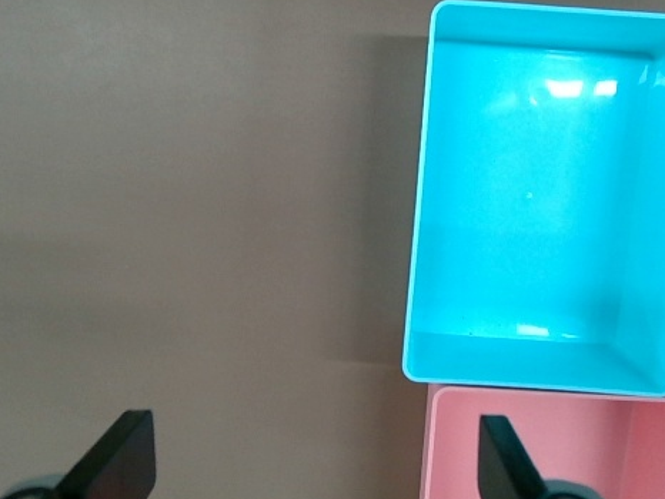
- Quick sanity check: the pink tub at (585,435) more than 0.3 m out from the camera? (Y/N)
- Y.
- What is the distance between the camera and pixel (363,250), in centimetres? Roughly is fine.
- About 57 cm.
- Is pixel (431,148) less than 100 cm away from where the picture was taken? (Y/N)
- Y.
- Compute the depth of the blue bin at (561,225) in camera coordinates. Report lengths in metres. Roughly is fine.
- About 0.55 m.
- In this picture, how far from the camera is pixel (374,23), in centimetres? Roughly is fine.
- About 53 cm.
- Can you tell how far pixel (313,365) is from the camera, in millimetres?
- About 597 mm.
